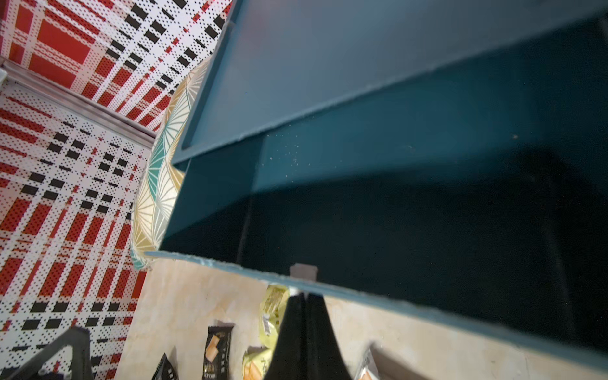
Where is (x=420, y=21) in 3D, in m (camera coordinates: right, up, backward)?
(0.037, 0.050, -0.068)

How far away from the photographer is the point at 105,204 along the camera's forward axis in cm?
61.6

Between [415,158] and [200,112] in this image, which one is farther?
[200,112]

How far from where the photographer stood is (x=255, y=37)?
0.142m

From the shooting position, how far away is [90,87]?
0.566m

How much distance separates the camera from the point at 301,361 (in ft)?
0.206

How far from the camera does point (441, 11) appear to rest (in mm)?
65

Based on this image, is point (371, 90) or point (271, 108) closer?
point (371, 90)

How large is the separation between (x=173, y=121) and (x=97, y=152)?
467 millimetres

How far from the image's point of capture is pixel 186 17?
0.424 metres

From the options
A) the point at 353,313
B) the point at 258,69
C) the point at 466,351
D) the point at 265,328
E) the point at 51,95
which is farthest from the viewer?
the point at 51,95

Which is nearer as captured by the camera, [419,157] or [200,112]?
[419,157]

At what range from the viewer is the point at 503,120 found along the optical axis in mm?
101

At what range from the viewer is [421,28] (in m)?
0.067

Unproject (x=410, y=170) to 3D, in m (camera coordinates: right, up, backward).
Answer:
(0.057, 0.010, -0.117)

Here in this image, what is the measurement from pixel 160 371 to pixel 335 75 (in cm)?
53.9

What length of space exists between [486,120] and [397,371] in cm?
22.9

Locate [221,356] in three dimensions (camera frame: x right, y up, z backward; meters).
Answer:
(-0.126, -0.237, -0.333)

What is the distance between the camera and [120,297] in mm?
599

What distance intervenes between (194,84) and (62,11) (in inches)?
12.81

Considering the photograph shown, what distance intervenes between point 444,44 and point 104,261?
815mm

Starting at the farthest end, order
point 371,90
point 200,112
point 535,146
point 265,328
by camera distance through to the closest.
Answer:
point 265,328
point 200,112
point 535,146
point 371,90

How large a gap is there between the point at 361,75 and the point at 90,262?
788 mm
